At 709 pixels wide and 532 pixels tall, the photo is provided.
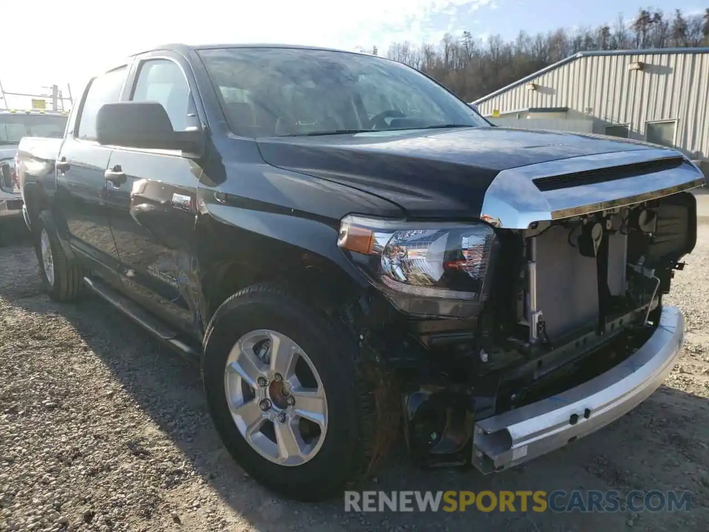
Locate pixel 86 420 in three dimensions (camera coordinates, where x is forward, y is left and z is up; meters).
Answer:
(3.10, 1.45, -0.84)

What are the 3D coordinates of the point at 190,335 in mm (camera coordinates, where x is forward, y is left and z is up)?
(2975, 848, -360)

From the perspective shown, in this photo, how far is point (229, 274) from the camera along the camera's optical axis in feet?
8.40

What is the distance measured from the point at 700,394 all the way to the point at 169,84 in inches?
137

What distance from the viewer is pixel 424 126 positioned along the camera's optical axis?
3.08 m

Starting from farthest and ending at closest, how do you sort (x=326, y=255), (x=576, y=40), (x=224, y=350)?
(x=576, y=40), (x=224, y=350), (x=326, y=255)

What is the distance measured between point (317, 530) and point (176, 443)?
0.99 m

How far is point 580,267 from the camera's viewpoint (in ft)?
7.59

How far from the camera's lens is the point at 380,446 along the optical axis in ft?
6.75

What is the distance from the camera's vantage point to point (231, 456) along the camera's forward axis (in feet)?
8.68

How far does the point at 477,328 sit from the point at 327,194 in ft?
2.32

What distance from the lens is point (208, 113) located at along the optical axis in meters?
2.69

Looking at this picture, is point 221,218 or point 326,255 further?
point 221,218

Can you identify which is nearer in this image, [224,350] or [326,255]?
[326,255]

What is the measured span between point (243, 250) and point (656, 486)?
2060 mm

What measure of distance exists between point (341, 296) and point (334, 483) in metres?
0.74

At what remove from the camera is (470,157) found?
2.03 m

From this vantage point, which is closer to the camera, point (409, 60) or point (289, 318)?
point (289, 318)

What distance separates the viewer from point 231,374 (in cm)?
248

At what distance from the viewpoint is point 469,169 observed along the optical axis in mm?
1915

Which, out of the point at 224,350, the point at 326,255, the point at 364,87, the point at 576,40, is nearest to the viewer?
the point at 326,255

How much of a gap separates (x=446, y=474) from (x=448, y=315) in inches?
44.0

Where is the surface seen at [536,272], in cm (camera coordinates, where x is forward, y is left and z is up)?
(203, -64, -2)
